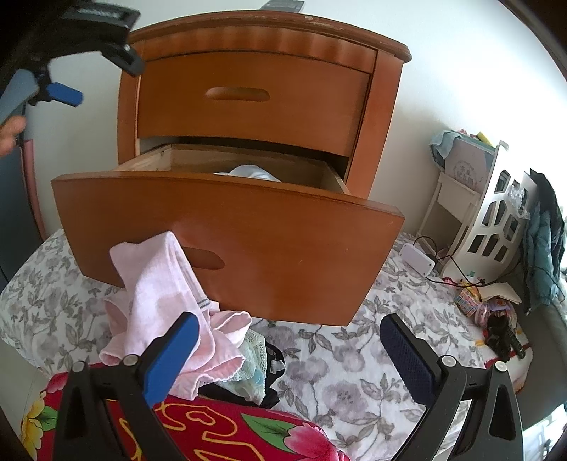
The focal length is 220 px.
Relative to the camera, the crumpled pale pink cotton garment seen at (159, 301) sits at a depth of 14.4 cm.
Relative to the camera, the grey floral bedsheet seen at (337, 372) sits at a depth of 30.1 cm.
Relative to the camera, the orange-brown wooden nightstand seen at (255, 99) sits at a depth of 26.7 cm.
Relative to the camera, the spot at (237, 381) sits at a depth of 18.8 cm.
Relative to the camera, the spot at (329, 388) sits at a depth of 27.7 cm.
